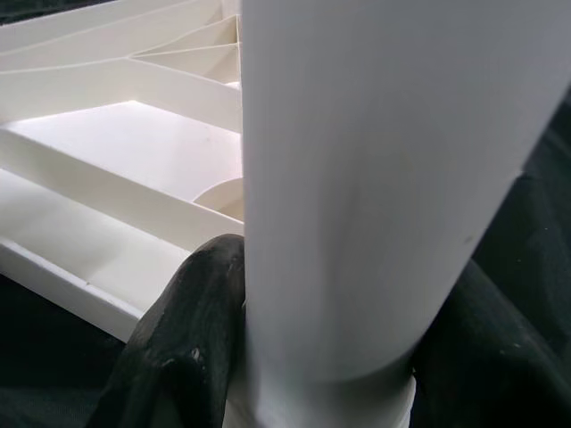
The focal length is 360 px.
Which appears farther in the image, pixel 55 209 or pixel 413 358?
pixel 55 209

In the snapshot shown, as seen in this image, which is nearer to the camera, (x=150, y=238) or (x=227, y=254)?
(x=227, y=254)

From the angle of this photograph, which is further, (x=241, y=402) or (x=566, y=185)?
(x=566, y=185)

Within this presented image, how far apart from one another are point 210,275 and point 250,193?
0.057ft

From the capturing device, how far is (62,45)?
274 mm

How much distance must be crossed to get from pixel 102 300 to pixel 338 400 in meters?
0.082

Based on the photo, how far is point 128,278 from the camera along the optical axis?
0.509 ft

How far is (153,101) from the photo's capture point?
10.19 inches

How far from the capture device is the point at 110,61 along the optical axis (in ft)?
0.844

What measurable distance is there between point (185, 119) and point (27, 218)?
0.371 feet

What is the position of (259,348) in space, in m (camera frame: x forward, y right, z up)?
(0.067, -0.005, -0.025)

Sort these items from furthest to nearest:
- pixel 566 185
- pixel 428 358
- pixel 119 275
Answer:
pixel 566 185
pixel 119 275
pixel 428 358

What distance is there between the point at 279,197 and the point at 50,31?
1.102 feet

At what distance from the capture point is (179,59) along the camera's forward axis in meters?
0.276

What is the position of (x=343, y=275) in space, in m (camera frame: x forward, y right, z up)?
(0.052, 0.009, -0.009)

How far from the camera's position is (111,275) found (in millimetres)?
156

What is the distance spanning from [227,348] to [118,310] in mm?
63

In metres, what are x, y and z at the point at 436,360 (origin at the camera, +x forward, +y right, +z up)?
(0.060, 0.026, -0.025)

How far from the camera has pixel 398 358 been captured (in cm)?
6.2

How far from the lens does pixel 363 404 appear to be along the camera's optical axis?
6.6 centimetres

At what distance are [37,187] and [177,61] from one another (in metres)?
0.139

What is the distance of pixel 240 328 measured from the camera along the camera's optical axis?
2.72 inches

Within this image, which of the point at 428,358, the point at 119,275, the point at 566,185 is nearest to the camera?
the point at 428,358
